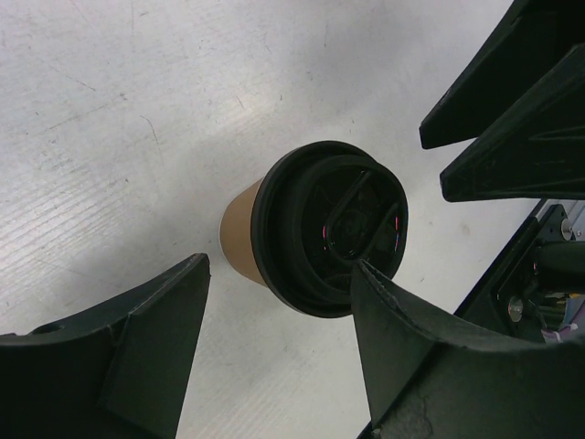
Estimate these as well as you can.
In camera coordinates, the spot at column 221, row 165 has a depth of 25.6cm.
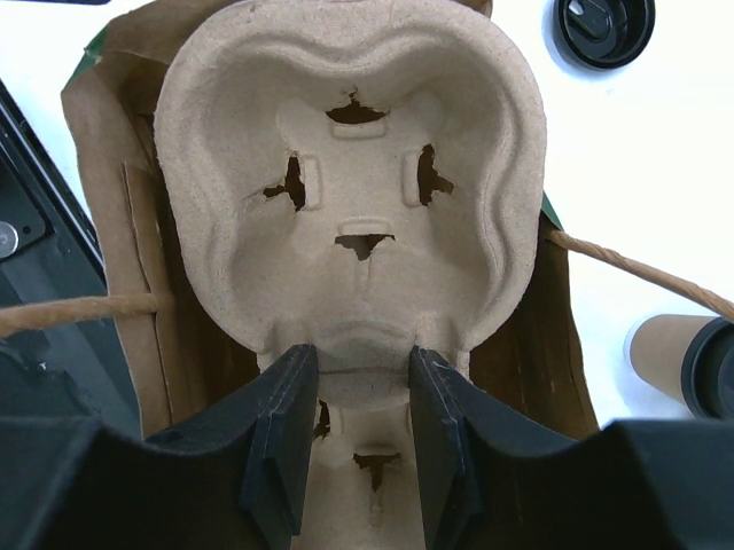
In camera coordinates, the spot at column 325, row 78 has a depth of 12.0cm.
